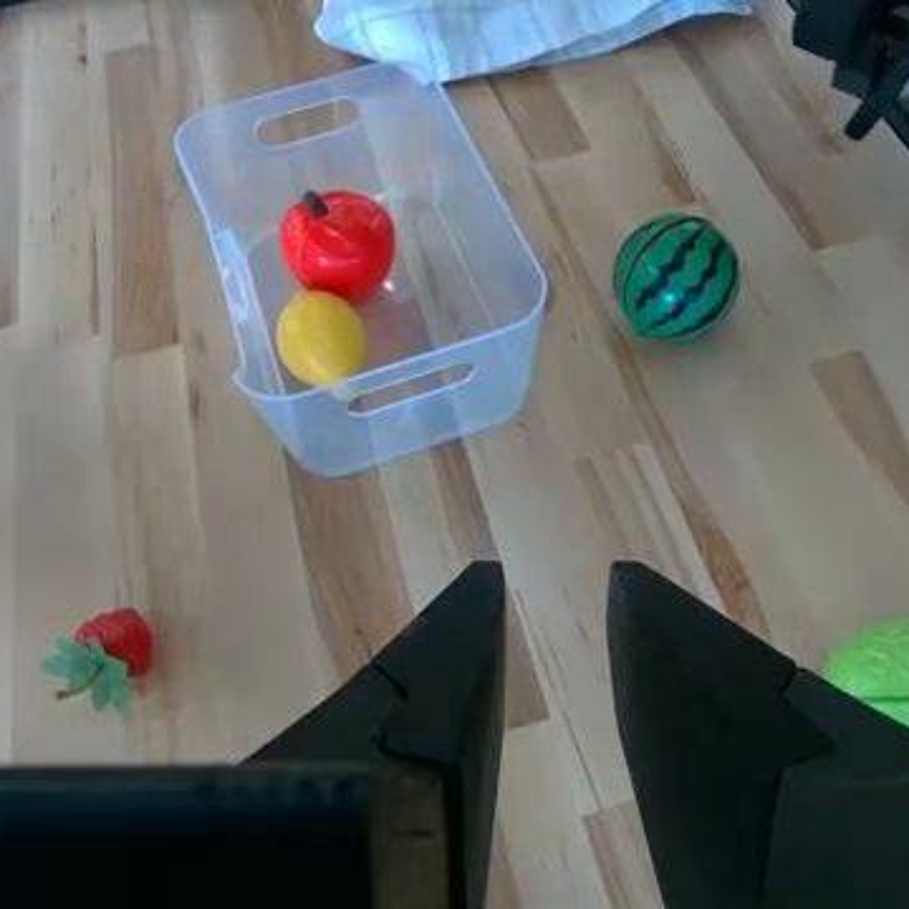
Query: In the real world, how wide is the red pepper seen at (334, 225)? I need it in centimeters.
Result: approx. 5.7 cm
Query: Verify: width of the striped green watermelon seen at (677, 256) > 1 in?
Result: yep
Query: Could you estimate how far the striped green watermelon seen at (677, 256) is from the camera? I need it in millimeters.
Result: approx. 394 mm
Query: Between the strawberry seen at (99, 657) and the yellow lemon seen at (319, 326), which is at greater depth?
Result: the yellow lemon
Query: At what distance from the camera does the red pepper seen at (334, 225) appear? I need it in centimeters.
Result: approx. 40.6 cm
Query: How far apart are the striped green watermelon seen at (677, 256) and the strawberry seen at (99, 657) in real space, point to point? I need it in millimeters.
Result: approx. 313 mm
